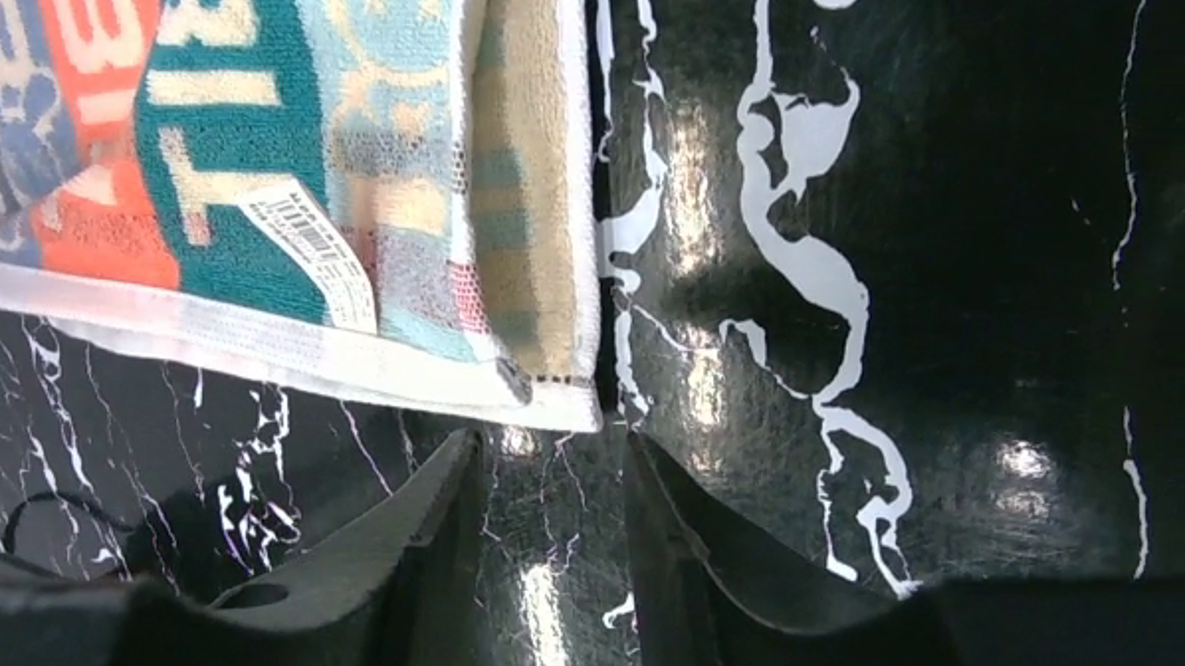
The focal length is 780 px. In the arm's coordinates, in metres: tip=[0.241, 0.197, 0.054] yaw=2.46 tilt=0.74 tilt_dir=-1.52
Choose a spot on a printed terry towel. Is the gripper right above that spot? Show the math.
Printed terry towel: at (260, 173)
Spot straight below the gripper: (651, 378)
Offset right in the picture ~ -0.110 m
Offset up in the picture ~ 0.045 m
Picture right, in the arm's axes = (cos(yaw), sin(yaw)) = (cos(2.46), sin(2.46)) = (-0.777, 0.630)
Picture up, in the arm's axes = (-sin(yaw), cos(yaw)) = (-0.630, -0.777)
Move = offset right * picture right + offset up * picture up = -0.110 * (-0.777, 0.630) + 0.045 * (-0.630, -0.777) = (0.057, -0.104) m
New position = tip + move = (0.241, 0.197) + (0.057, -0.104) = (0.298, 0.093) m
Distance to move = sqrt(0.057**2 + (-0.104)**2) = 0.119 m
Lined up (within 0.02 m)? 0.119 >= 0.02, so no
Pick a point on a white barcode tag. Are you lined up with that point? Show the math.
White barcode tag: at (282, 209)
Spot straight below the gripper: (651, 378)
Offset right in the picture ~ -0.102 m
Offset up in the picture ~ 0.036 m
Picture right, in the arm's axes = (cos(yaw), sin(yaw)) = (cos(2.46), sin(2.46)) = (-0.777, 0.630)
Picture up, in the arm's axes = (-sin(yaw), cos(yaw)) = (-0.630, -0.777)
Move = offset right * picture right + offset up * picture up = -0.102 * (-0.777, 0.630) + 0.036 * (-0.630, -0.777) = (0.057, -0.092) m
New position = tip + move = (0.241, 0.197) + (0.057, -0.092) = (0.298, 0.105) m
Distance to move = sqrt(0.057**2 + (-0.092)**2) = 0.108 m
Lined up (within 0.02 m)? 0.108 >= 0.02, so no
